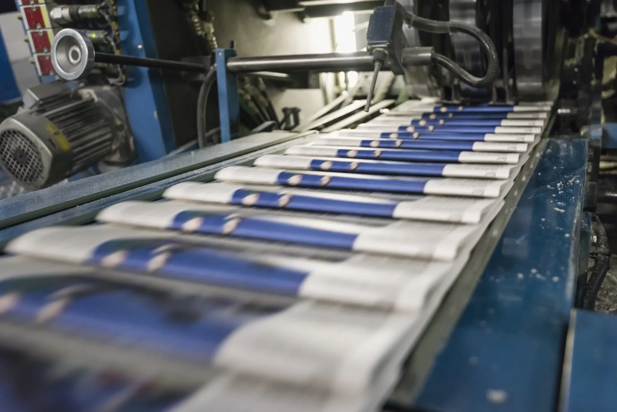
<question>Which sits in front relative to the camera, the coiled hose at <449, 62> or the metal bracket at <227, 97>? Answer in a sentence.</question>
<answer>Of the metal bracket at <227, 97> and the coiled hose at <449, 62>, the one nearer the lens is the coiled hose.</answer>
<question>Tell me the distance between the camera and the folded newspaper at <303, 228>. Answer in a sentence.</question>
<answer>Along the camera's viewing axis, the folded newspaper at <303, 228> is 0.570 m out.</answer>
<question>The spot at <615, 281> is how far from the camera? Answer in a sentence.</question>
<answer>The distance between the lens and the spot at <615, 281> is 0.997 m.</answer>
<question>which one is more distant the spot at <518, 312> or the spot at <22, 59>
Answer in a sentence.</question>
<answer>When the spot at <518, 312> and the spot at <22, 59> are compared by camera distance, the farther is the spot at <22, 59>.</answer>
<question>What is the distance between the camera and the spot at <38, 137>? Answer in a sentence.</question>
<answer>Looking through the camera, the spot at <38, 137> is about 0.985 m away.</answer>
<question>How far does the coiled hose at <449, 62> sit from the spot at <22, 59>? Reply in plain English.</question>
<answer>Straight-line distance, the spot at <22, 59> to the coiled hose at <449, 62>: 0.967 m.</answer>
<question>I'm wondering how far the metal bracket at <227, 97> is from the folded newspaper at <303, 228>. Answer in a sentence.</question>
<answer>The metal bracket at <227, 97> lies at a distance from the folded newspaper at <303, 228> of about 0.541 m.</answer>
